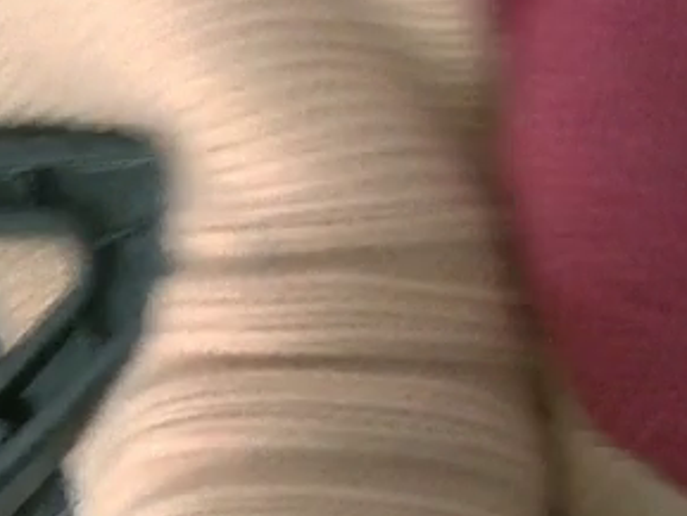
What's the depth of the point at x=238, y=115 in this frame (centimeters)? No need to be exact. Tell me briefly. Looking through the camera, the point at x=238, y=115 is about 8 cm away.
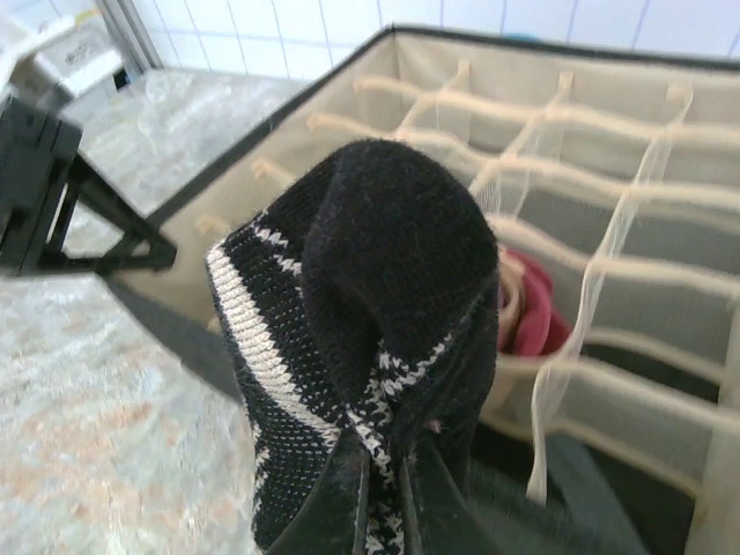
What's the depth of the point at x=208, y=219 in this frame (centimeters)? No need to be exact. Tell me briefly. Looking through the camera, the point at x=208, y=219 is about 29 cm away.
